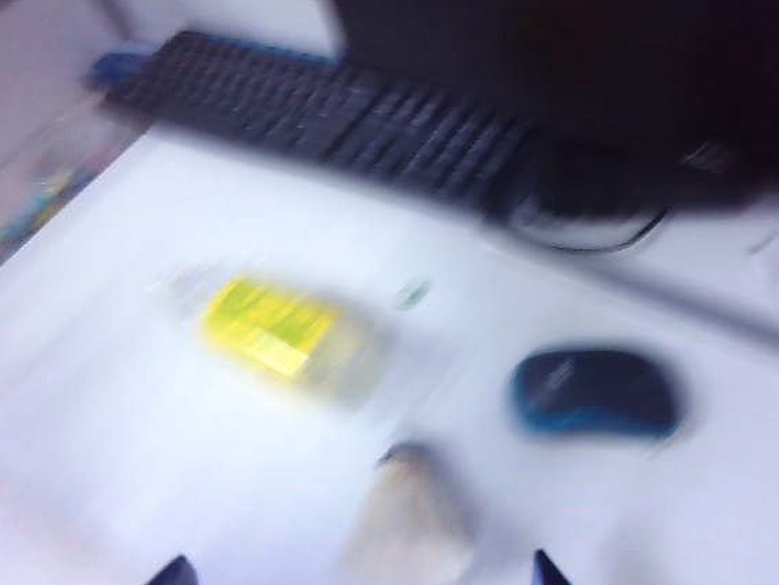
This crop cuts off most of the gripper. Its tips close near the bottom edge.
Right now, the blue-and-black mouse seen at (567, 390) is 26.7 cm from the gripper tips.
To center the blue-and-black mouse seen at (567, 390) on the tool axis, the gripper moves 8.2 cm to the right and 13.5 cm down.
